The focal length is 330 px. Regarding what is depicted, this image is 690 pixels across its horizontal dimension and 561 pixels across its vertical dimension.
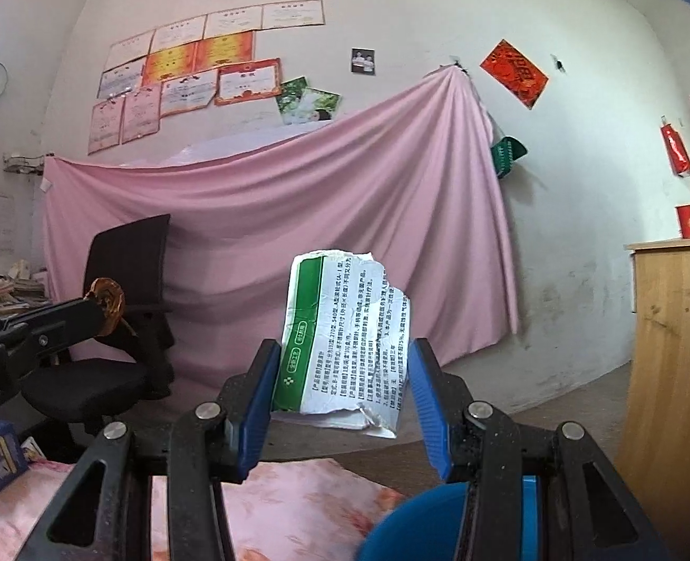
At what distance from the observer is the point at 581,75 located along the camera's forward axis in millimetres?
1189

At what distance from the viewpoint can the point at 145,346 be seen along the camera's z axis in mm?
701

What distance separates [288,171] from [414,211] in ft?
1.489

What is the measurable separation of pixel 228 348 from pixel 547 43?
7.175 ft

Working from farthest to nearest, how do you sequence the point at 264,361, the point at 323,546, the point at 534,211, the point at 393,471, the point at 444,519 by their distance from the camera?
the point at 534,211 > the point at 393,471 > the point at 444,519 > the point at 323,546 > the point at 264,361

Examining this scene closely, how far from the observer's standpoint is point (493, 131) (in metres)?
1.094

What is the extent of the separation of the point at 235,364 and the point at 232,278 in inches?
11.67

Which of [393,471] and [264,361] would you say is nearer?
[264,361]

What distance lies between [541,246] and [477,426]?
1.392m

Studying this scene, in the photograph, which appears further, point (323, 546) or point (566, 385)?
point (566, 385)

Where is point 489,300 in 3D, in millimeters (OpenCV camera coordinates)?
(527, 74, 1096)

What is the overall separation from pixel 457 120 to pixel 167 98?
1191 mm

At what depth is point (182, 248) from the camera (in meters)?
1.032

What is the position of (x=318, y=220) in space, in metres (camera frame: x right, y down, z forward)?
(-0.090, -0.202, 1.075)

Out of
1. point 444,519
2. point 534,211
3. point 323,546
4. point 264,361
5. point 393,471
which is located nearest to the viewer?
point 264,361

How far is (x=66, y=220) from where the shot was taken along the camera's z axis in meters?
0.917

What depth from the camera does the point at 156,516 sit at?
0.238 m

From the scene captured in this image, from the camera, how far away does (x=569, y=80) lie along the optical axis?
1184 mm

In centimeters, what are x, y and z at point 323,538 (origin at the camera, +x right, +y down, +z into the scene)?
(-1.9, 23.6, 22.6)

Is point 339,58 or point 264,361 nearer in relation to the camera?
point 264,361

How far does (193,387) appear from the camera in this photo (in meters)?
1.020

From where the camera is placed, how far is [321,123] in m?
1.108

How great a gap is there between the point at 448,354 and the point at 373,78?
1.109 m
